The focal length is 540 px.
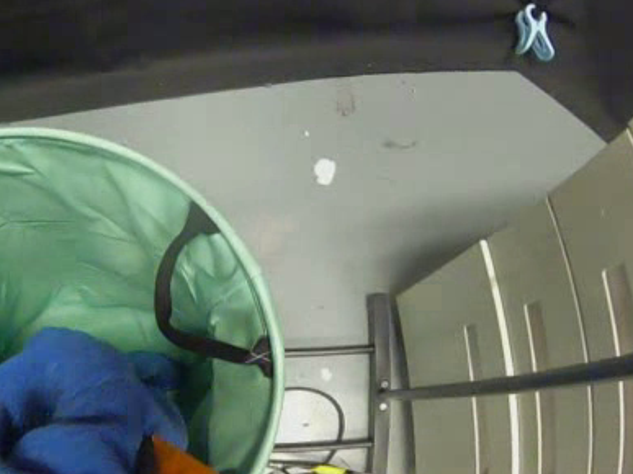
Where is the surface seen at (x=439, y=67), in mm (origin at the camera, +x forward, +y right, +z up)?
(1048, 285, 386)

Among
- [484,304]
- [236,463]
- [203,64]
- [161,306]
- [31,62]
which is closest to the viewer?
[236,463]

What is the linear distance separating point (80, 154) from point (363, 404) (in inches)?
23.20

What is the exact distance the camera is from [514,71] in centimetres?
110.3

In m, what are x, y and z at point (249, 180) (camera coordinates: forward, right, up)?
(0.899, -0.114, 0.109)

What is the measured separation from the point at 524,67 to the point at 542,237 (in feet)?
2.705

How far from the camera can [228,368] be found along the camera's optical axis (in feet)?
1.209

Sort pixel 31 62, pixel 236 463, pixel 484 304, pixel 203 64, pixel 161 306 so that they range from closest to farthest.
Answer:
pixel 236 463 < pixel 161 306 < pixel 484 304 < pixel 31 62 < pixel 203 64

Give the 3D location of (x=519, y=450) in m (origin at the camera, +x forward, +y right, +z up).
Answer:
(0.444, 0.217, -0.219)

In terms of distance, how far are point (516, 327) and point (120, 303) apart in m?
0.442

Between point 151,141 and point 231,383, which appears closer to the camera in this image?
point 231,383

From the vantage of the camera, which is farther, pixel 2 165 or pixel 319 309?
pixel 319 309

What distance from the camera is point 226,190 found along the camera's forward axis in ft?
2.905

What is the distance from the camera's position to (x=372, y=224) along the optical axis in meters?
0.895

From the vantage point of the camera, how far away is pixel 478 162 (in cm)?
97.8

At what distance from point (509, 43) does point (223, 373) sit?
3.240 feet

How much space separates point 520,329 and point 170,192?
0.355 metres

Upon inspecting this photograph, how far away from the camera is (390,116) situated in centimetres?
100.0

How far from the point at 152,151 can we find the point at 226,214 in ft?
0.646

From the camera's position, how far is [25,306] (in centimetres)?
54.5

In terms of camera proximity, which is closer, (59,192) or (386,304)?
(59,192)

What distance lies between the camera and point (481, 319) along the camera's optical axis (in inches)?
21.71

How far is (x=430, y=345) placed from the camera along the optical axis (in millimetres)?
684
